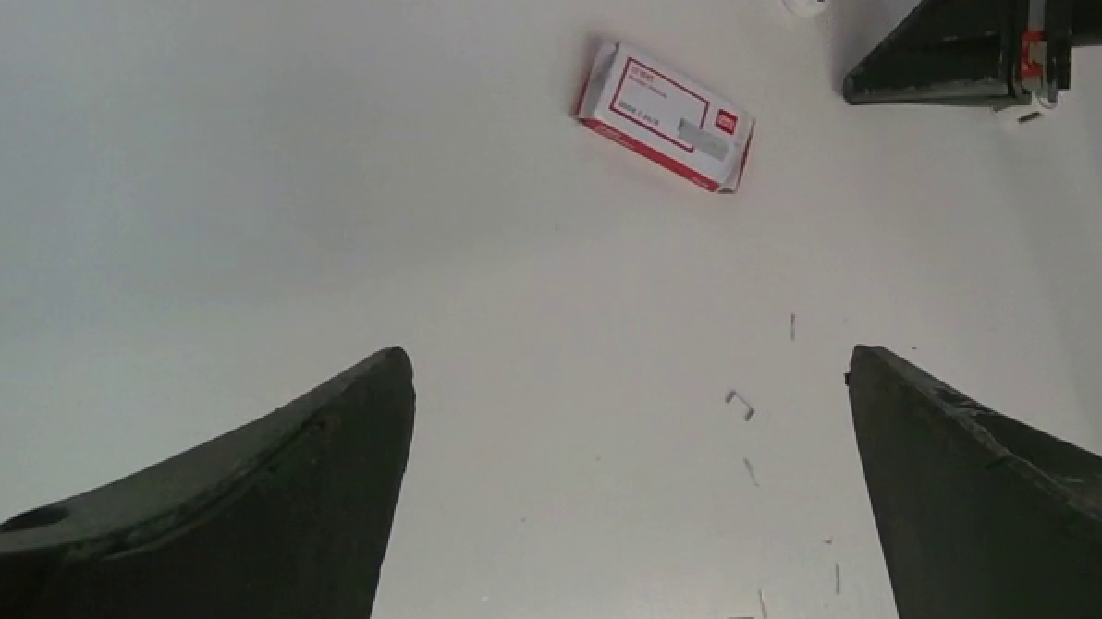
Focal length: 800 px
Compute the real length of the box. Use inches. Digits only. 3.1
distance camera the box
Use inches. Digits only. 13.4
